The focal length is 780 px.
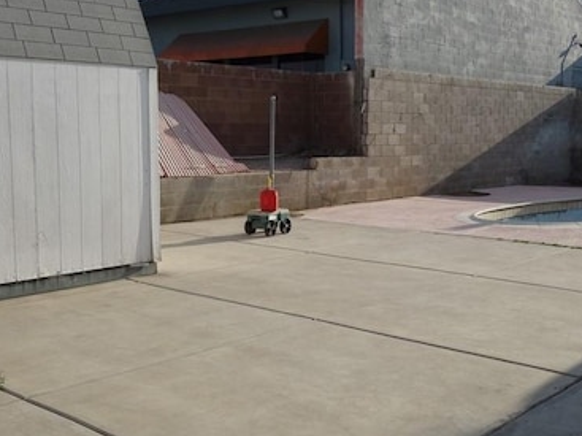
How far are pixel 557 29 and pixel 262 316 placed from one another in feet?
78.7

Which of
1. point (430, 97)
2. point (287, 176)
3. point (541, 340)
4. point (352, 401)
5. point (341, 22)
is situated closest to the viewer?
point (352, 401)

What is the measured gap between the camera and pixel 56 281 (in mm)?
6850

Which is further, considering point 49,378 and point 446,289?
point 446,289

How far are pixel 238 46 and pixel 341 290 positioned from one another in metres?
17.3

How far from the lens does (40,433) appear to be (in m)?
3.71

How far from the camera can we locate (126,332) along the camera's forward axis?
5529 millimetres

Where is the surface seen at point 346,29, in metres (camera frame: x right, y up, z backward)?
(1.48, 5.00, -20.64)

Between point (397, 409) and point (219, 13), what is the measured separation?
21.8m

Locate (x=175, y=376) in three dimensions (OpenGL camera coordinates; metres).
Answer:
(-0.66, -0.91, -4.52)

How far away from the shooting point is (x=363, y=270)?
781 centimetres

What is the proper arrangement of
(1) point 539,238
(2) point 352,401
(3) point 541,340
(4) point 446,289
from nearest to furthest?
1. (2) point 352,401
2. (3) point 541,340
3. (4) point 446,289
4. (1) point 539,238

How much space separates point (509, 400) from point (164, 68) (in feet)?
34.6

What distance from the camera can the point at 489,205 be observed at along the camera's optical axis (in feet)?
48.6

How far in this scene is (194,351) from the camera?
5.03m

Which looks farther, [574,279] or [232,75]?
[232,75]

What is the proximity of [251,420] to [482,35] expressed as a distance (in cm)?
2173

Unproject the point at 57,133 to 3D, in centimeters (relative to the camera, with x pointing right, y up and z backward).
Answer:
(-193, 70, -671)

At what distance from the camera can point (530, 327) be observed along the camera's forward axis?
5.46 meters

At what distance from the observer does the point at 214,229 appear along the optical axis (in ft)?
36.1

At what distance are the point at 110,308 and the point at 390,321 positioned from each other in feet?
7.23

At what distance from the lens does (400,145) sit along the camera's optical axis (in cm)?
1576

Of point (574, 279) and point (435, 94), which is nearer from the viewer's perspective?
point (574, 279)
